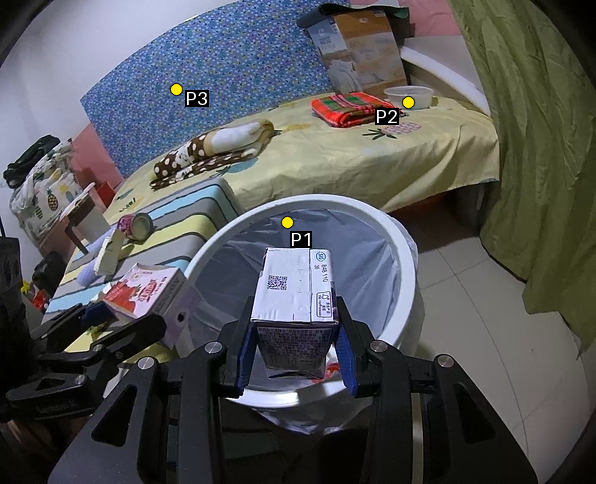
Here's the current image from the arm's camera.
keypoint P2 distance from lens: 707mm
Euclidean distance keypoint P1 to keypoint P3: 1416mm
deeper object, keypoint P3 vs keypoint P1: keypoint P3
